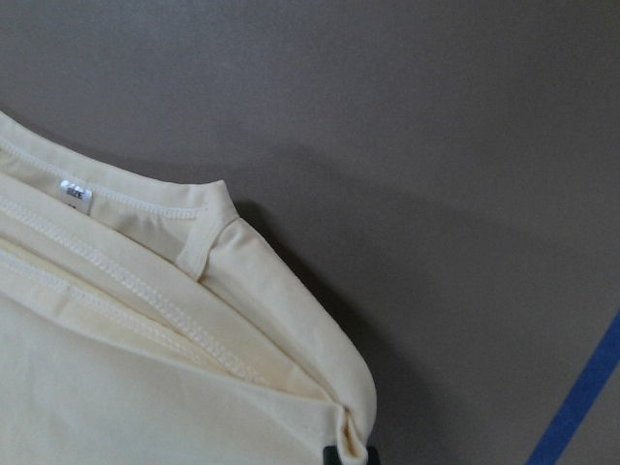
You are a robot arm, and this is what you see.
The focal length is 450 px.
Input: Depth to pixel (276, 238), please.
a. 43.6 cm
b. 21.0 cm
Output: b
Input: How far from pixel (276, 238) is pixel (387, 185)?
a. 12.2 cm
b. 8.3 cm
c. 5.7 cm
d. 17.8 cm
Output: c
Input: How far from pixel (232, 157) is pixel (248, 125)?
a. 15.2 cm
b. 7.3 cm
c. 3.5 cm
d. 1.7 cm
Output: d
